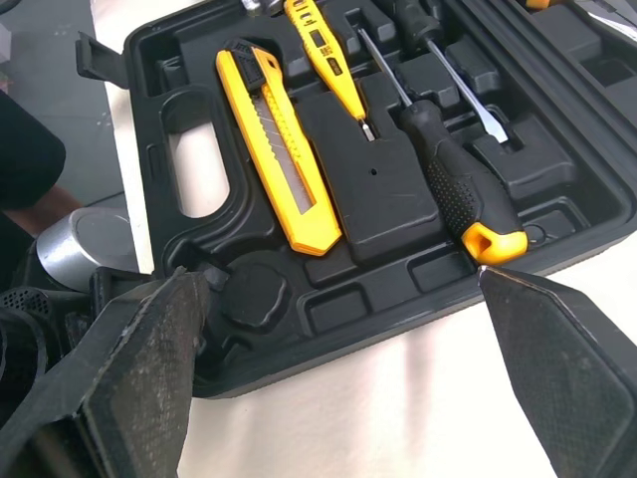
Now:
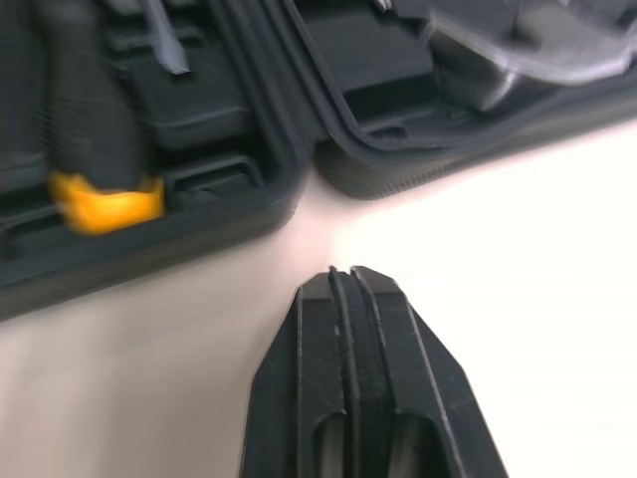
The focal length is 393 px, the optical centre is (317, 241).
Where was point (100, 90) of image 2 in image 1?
[452, 163]
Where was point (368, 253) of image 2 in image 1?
out of view
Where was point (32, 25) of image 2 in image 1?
[394, 125]
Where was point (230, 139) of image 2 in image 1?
[562, 188]
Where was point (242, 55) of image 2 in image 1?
[554, 121]
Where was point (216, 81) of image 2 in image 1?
[538, 144]
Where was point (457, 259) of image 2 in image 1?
out of view
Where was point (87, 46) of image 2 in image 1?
[432, 133]
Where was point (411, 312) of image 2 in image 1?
on the gripper
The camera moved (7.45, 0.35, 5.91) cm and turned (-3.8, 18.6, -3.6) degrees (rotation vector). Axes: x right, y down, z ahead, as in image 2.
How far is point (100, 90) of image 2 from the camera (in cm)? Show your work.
In image 1: (452, 163)
Lens distortion: small
Without the rotation = (452, 163) rotated by (3.8, -18.6, 3.6) degrees = (326, 145)
Shift in x = 326 − 100 = 226 px
Pixels from centre = 326 − 317 = 9 px
Depth = (focal length × move right − pixels from centre × move ahead) / shift = (393 × 7.45 − 9 × 5.91) / 226 = (2927.85 − 53.19) / 226 = 2874.66 / 226 = 12.7 cm
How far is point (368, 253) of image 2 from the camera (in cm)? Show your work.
In image 1: out of view, so can't triangulate
Depth ≈ 13.0 cm
